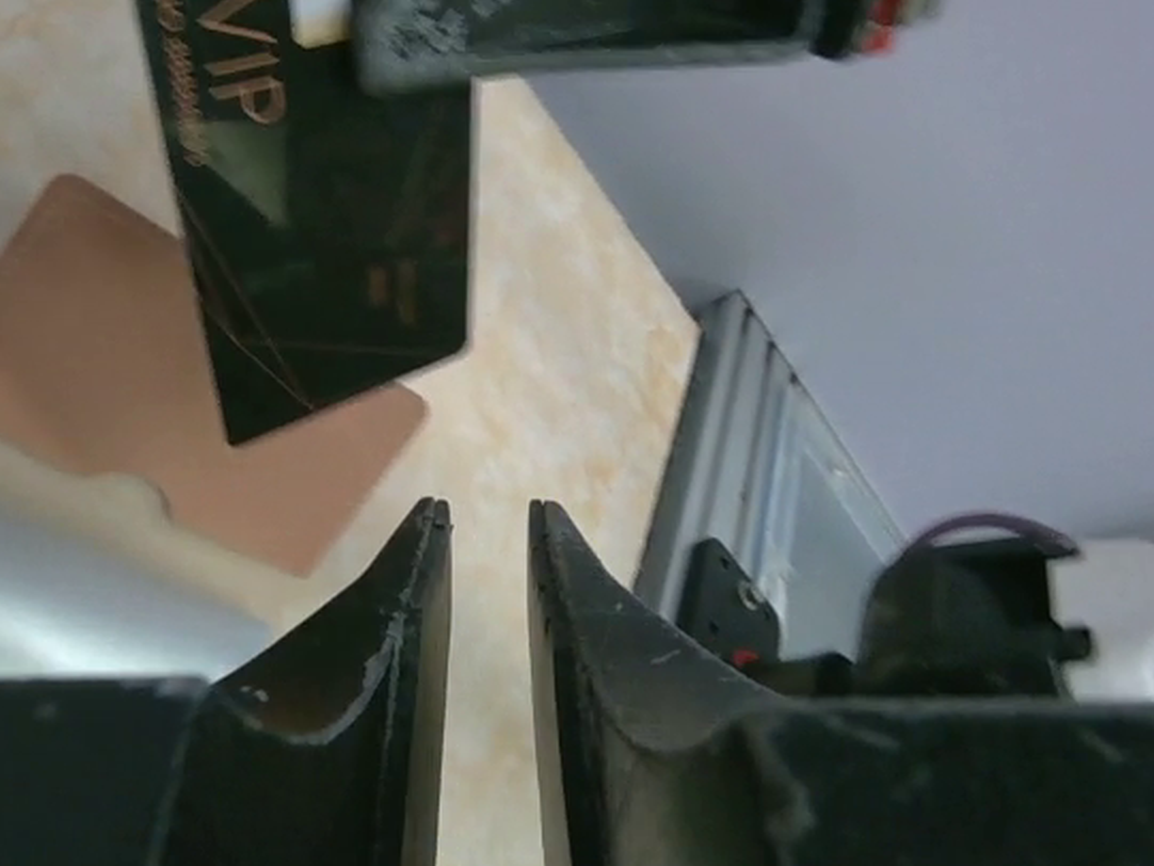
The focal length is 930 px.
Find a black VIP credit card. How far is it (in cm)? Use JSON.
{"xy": [318, 169], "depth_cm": 14.4}
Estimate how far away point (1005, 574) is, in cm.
31.1
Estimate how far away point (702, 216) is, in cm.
58.3
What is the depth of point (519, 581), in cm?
34.1
